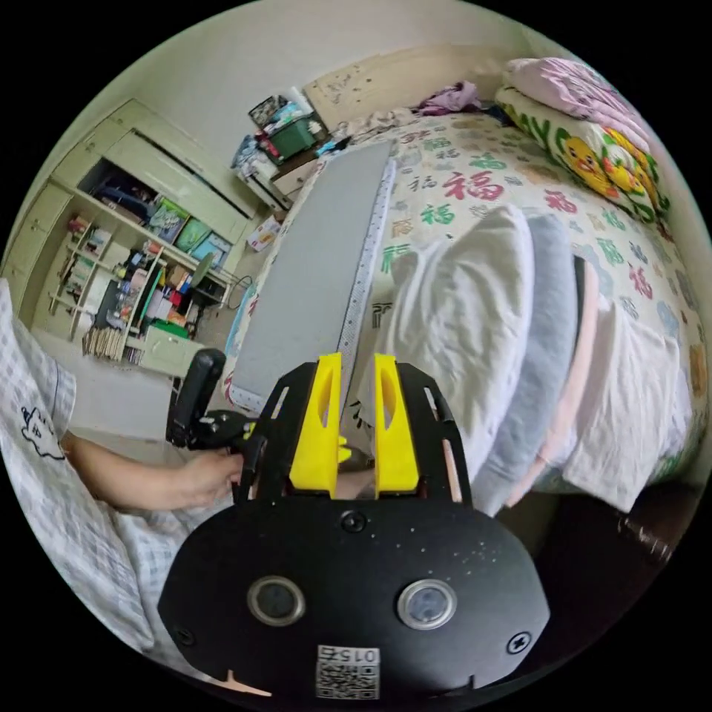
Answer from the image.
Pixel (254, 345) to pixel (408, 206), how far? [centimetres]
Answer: 80.2 cm.
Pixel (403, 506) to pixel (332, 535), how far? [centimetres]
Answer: 2.0 cm.
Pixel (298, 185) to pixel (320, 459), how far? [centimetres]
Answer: 245.6 cm.
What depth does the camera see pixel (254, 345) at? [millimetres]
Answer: 756 mm.
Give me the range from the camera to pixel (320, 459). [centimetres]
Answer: 6.6 cm.
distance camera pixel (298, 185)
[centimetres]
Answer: 160.9 cm.
